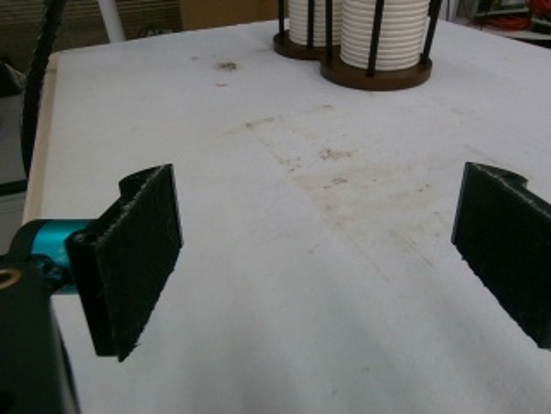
Determine whether the cups at (396, 40) is located at a distance greater than 54 centimetres from the camera.
[a] Yes
[b] No
=> b
distance from camera to the point at (515, 56)?
[a] 69.3 centimetres
[b] 39.0 centimetres
=> b
How far away does the point at (83, 75) sit from the point where this was shot?
[a] 58.2 centimetres
[b] 39.7 centimetres
=> b
How far is it from the point at (400, 330) over to the cups at (396, 40)?
[a] 26.7 centimetres
[b] 38.5 centimetres
=> a
